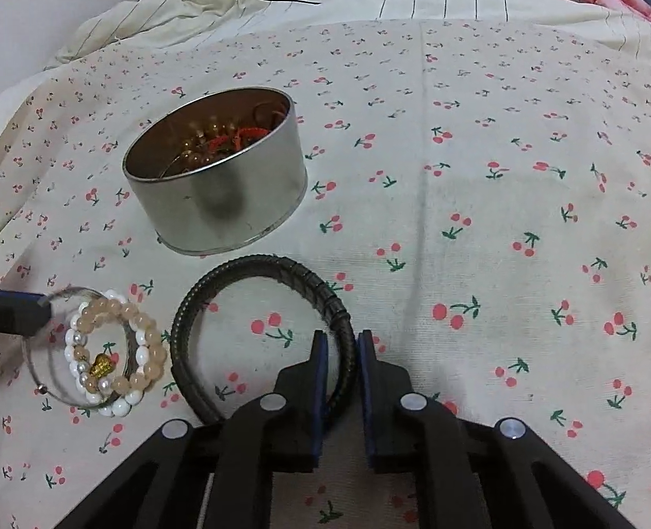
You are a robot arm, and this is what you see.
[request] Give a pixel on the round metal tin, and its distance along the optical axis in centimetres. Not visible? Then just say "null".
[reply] column 219, row 208, 14 cm
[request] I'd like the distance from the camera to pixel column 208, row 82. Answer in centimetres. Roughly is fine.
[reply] 30 cm
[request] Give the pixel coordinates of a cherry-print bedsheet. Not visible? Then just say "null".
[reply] column 498, row 188
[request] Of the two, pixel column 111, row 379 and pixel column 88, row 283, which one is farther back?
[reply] pixel column 88, row 283
